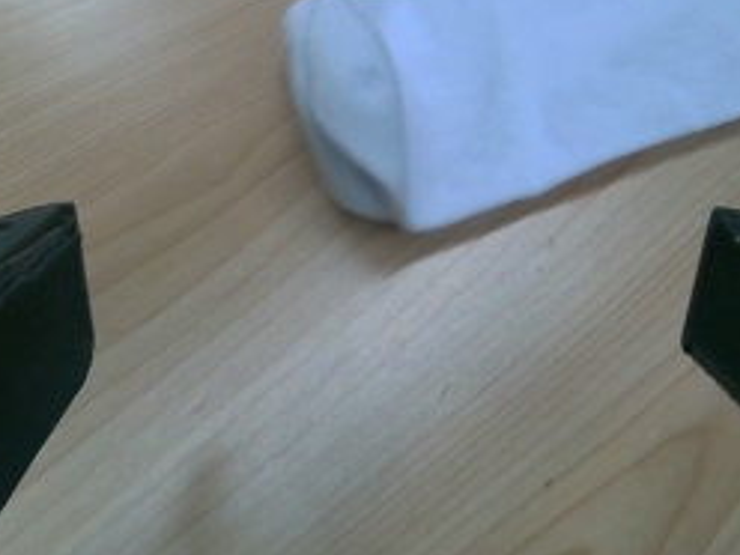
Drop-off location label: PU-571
- Could you figure out which of pixel 672,13 and pixel 281,550 is farther away? Format: JSON
- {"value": "pixel 672,13"}
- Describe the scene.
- A white fabric item that looks like a sock lies on a light wood-grain surface, running off the top right of the view. Dark gripper fingers show at the left and right edges. The image is a little blurry.
- How much extra distance from the camera does the sock located at 550,55 have compared with pixel 523,395? I need it in millimetres. Format: JSON
- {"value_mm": 37}
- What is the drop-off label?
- PU-571
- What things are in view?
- A white sock-like fabric item, a wooden surface and two dark gripper fingers.
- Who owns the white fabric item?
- I can't tell from the photo who owns it.
